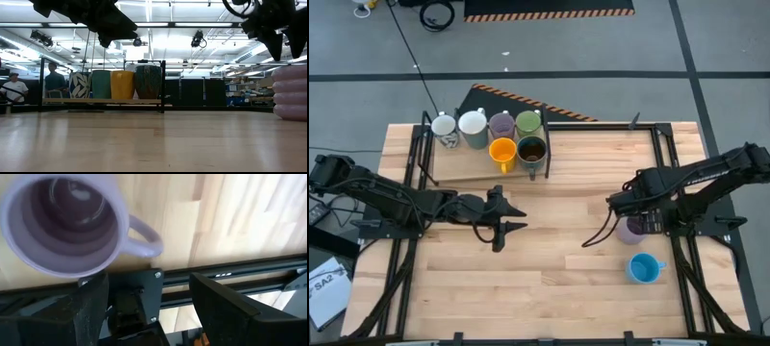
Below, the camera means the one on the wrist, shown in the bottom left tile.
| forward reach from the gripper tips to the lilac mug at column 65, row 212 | 10.2 cm |
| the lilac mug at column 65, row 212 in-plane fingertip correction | 8.8 cm to the left, 2.5 cm up |
